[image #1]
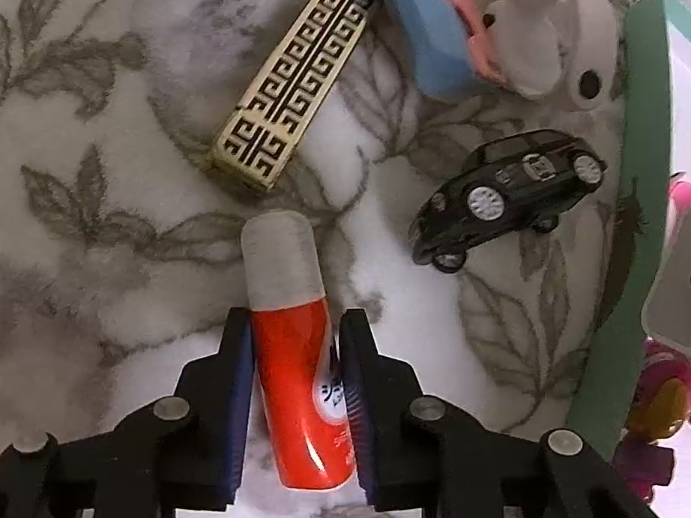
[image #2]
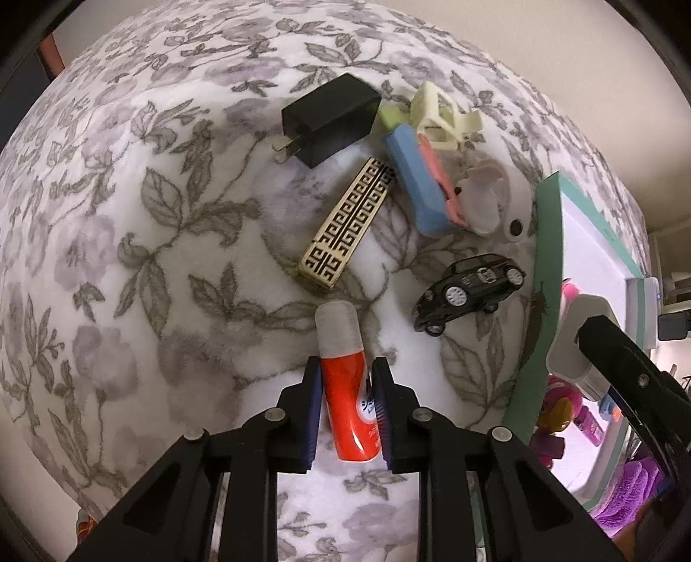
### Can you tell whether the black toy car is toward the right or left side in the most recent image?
right

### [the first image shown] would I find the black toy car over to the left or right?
right

